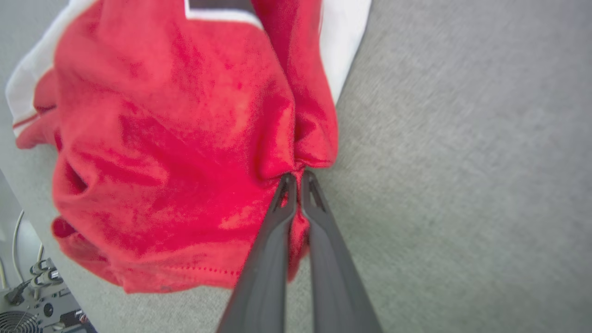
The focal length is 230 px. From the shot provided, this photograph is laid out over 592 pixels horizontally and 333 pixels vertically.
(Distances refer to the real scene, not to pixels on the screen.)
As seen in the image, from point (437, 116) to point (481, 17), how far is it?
5.9cm

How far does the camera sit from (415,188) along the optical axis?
13.7 cm

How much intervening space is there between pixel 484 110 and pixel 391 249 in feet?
0.353

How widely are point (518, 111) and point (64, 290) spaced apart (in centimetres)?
35.1

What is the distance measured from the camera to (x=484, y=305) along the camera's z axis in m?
0.116

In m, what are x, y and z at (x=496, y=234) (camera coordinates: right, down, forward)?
(0.116, 0.041, 0.125)

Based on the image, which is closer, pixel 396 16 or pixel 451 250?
pixel 396 16

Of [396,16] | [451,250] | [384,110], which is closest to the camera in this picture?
[396,16]

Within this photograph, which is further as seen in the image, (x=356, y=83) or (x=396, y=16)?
(x=356, y=83)

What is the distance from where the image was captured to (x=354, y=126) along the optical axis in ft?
0.498

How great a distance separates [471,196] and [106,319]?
10.09 inches

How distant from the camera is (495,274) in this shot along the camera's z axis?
119mm

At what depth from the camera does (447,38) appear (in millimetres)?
101

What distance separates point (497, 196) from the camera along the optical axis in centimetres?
13.0

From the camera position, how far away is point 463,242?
0.413 ft

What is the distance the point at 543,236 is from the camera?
12.2cm

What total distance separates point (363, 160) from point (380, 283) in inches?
2.86

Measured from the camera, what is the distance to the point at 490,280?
0.390ft

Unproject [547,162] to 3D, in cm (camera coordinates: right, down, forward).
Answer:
(15.8, -0.1, 13.3)

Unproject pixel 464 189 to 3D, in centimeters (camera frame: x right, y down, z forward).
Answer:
(10.2, 1.6, 13.4)

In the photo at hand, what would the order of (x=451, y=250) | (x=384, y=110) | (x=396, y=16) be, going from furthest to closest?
(x=384, y=110) → (x=451, y=250) → (x=396, y=16)

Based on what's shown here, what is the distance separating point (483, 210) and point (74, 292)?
0.946 feet

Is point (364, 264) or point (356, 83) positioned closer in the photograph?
point (364, 264)
